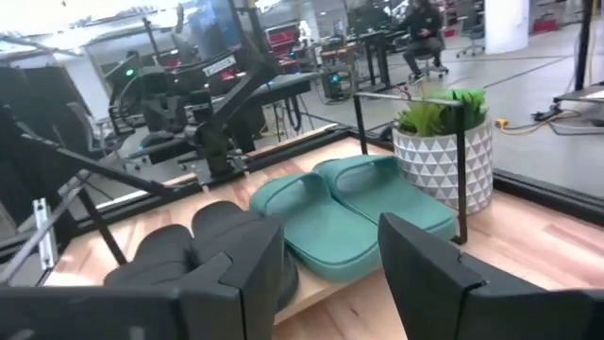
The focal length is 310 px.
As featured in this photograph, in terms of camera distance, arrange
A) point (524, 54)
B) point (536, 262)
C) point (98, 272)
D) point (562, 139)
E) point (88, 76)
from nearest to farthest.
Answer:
point (536, 262) → point (98, 272) → point (562, 139) → point (88, 76) → point (524, 54)

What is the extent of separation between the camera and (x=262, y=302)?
0.074m

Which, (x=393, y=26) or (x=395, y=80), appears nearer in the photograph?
(x=393, y=26)

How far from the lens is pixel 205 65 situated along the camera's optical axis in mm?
708

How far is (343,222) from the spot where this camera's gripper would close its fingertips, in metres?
0.252

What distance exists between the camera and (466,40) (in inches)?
218.19

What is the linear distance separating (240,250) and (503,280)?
0.057 metres

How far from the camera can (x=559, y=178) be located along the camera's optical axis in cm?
190.6

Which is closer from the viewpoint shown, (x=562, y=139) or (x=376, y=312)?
(x=376, y=312)

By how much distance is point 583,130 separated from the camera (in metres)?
2.404

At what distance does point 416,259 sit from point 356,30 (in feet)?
17.003

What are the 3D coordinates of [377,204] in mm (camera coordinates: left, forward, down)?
(-93, 379, 41)

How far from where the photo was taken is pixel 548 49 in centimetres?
478.2

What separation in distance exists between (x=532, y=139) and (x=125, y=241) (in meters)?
2.943

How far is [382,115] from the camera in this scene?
4.097 meters

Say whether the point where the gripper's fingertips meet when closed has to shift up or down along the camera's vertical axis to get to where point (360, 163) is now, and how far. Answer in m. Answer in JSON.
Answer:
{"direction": "up", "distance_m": 0.028}

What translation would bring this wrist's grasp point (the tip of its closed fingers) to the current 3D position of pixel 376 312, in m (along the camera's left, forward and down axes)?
(-0.067, 0.213, 0.131)

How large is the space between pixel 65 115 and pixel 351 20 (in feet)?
13.310

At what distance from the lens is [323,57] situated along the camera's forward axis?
4.933 metres

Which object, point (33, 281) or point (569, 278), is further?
point (33, 281)

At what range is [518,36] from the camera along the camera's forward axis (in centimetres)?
505.4

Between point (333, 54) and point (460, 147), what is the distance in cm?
493.4

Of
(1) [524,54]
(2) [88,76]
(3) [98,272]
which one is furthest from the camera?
(1) [524,54]

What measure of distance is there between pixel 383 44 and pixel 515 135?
2.742m

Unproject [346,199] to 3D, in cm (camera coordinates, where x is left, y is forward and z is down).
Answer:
(-5.8, 40.1, 3.8)

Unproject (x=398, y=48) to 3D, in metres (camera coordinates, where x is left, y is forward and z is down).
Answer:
(-1.476, 4.684, -1.877)

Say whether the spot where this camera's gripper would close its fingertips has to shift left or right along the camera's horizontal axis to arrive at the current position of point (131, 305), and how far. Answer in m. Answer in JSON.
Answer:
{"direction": "left", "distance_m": 0.030}
